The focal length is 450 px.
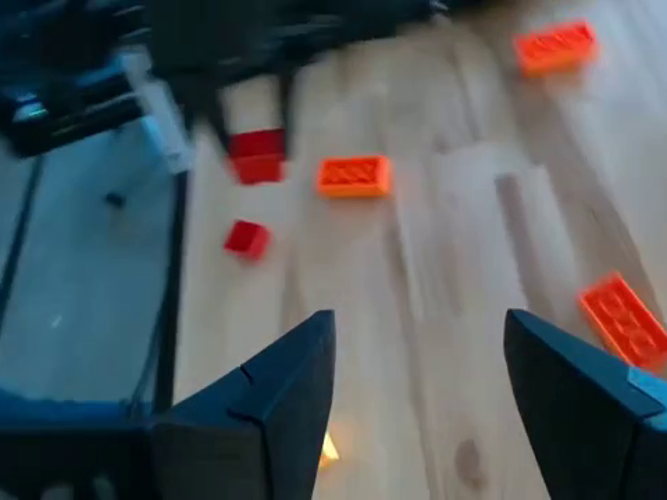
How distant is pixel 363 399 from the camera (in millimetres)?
352

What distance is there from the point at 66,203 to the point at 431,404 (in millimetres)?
2084

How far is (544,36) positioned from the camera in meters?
0.39

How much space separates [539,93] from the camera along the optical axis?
1.304ft

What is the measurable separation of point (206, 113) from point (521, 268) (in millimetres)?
252

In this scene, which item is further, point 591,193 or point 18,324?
point 18,324

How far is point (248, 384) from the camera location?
0.07m

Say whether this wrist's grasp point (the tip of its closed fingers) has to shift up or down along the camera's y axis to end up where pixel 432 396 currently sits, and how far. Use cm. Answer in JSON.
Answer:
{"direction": "down", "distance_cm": 9.2}

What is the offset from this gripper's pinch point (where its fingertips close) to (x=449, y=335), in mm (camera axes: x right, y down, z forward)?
(69, 48, 237)

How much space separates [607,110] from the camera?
0.36m

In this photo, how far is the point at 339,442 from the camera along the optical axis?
0.35m

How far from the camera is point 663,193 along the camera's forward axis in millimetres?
321

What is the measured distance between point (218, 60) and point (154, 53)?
3.1 centimetres

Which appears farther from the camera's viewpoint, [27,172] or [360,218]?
[27,172]

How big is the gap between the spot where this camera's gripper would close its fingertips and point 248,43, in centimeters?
19.5

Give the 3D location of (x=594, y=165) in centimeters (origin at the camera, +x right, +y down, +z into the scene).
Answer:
(21.6, -7.0, 35.1)

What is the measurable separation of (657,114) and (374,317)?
29.2cm

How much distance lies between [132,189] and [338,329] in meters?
1.72

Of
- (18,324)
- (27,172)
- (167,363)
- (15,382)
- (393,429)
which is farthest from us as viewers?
(27,172)

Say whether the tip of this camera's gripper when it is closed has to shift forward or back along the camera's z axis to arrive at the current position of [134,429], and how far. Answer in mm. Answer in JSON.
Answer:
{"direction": "back", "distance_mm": 70}

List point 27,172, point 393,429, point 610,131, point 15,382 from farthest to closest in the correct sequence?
point 27,172 → point 15,382 → point 610,131 → point 393,429

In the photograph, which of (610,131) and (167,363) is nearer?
(610,131)

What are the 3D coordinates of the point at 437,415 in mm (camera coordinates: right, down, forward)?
(77, 123, 325)

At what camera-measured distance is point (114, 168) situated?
77.98 inches

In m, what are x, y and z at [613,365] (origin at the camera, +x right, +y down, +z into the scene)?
(0.047, 0.020, 0.070)

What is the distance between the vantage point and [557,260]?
0.33 metres

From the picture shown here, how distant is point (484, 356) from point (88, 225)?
191.4 cm
